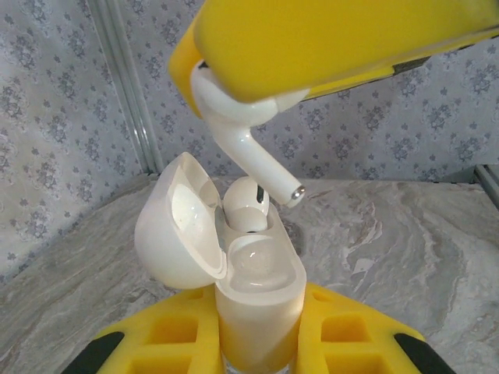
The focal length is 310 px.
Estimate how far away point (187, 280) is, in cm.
6.3
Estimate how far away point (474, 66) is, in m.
0.515
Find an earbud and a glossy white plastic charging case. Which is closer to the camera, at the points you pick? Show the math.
Earbud: pixel (245, 202), depth: about 9.2 cm
Glossy white plastic charging case: pixel (188, 247), depth: about 5.8 cm
Comparison: 5.8 < 9.2
Answer: glossy white plastic charging case
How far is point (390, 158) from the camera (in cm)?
63.2
